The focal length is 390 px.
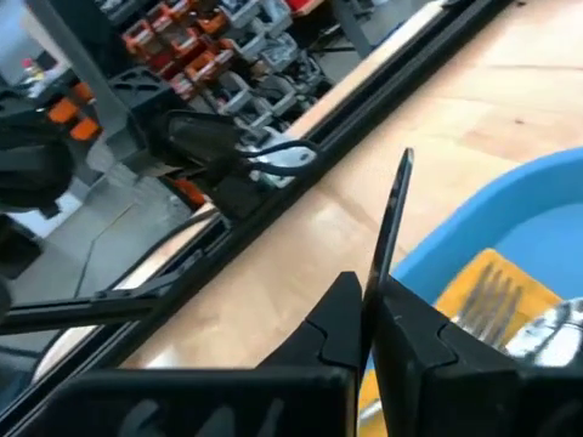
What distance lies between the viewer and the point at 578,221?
0.176 meters

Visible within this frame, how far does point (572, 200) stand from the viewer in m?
0.183

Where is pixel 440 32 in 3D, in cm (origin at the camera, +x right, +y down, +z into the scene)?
(15.4, -19.3, 39.5)

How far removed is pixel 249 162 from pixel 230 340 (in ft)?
0.549

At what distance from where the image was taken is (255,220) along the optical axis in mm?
353

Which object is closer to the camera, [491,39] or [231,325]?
[231,325]

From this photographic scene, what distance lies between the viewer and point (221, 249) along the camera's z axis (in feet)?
1.143

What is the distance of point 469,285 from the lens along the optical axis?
0.170 meters

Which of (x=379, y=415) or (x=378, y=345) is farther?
(x=379, y=415)

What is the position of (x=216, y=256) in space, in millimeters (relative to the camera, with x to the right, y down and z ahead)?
(-64, 33, 349)

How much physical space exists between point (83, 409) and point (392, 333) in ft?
0.177

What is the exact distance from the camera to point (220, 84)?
185.6 centimetres

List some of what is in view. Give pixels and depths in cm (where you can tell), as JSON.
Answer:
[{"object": "knife", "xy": [391, 225]}, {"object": "spoon", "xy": [576, 328], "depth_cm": 12.3}, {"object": "fork", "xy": [484, 304], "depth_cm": 16.1}]

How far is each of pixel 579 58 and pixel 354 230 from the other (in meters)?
0.202

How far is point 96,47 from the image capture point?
0.307 m

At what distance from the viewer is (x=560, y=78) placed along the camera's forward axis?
0.259m

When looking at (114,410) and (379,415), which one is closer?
(114,410)

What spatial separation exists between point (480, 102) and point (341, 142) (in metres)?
0.121
